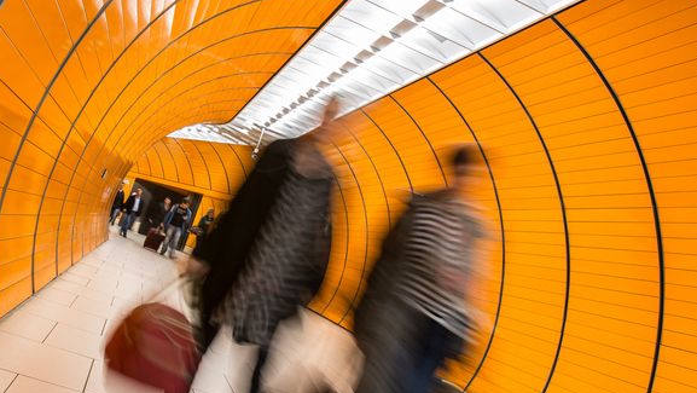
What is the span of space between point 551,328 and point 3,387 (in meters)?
8.69

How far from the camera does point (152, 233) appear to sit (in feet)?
55.0

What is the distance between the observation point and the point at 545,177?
851cm

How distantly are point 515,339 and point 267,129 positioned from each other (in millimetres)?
12687

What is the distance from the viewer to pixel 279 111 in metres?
15.0

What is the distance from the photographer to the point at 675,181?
6946mm

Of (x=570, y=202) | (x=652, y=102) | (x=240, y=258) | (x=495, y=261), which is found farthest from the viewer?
(x=495, y=261)

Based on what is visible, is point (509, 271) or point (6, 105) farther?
point (509, 271)

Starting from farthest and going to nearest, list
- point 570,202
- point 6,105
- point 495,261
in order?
point 495,261, point 570,202, point 6,105

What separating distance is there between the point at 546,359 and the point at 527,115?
4.48 metres

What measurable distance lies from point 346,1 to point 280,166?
5.46m

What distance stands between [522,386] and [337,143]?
8187 mm

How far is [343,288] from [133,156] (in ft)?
29.9

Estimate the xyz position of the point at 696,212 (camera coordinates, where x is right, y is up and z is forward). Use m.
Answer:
(4.56, -0.17, 6.91)

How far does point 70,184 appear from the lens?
6.67m

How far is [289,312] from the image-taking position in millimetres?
2357

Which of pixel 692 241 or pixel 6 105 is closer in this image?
pixel 6 105

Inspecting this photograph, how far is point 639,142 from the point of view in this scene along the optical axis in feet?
22.9

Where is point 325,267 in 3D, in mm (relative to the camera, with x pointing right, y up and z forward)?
(-174, -406, 2495)

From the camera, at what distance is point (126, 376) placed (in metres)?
2.38

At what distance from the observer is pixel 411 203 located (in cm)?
284

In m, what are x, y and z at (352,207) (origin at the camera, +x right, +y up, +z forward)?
(-0.13, -0.35, 15.59)

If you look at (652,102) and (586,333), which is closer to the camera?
(652,102)
